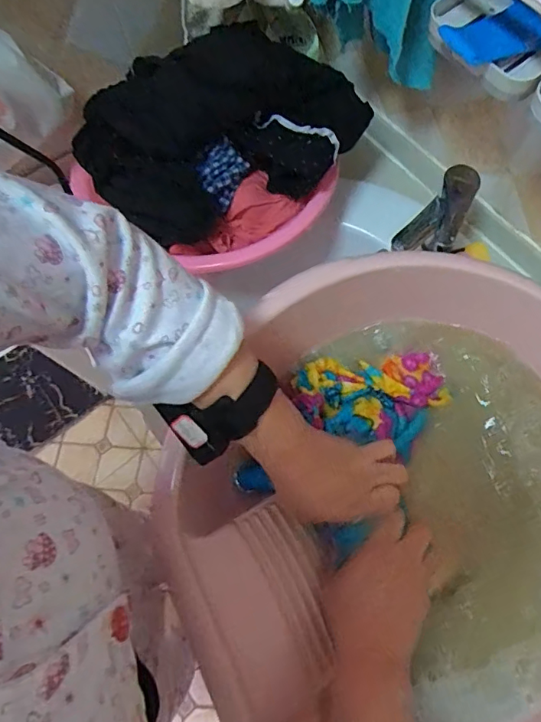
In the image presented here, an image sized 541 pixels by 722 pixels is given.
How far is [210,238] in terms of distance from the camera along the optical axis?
0.613 metres

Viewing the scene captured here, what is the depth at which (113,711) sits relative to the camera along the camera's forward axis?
0.264 meters

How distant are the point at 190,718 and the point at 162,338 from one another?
1.206 m

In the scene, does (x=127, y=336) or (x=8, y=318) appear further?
(x=127, y=336)

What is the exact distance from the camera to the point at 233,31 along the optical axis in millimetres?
557

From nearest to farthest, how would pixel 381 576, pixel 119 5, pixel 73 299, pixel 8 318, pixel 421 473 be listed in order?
pixel 8 318, pixel 73 299, pixel 381 576, pixel 421 473, pixel 119 5

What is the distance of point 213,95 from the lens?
1.858 ft

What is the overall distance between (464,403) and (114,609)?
389 mm

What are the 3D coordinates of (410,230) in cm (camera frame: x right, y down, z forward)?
(17.5, -16.4, 58.3)

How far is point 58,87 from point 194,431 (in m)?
0.426

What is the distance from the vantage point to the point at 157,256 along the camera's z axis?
333 mm

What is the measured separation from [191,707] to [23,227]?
1.286 metres

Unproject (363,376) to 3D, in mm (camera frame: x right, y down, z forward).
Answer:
(105, 13, 546)

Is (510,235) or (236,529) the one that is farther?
(510,235)

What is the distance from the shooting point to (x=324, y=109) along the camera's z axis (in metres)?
0.585

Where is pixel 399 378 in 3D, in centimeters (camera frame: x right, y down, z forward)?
(14.4, 1.6, 53.6)

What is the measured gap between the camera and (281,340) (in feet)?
1.865

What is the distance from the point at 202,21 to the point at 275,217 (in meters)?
0.240

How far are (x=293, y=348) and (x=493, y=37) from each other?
0.378 metres

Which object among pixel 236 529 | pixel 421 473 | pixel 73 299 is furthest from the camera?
pixel 421 473

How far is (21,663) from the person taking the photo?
23.6cm

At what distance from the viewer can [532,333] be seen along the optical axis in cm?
52.9

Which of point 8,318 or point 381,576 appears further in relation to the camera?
point 381,576
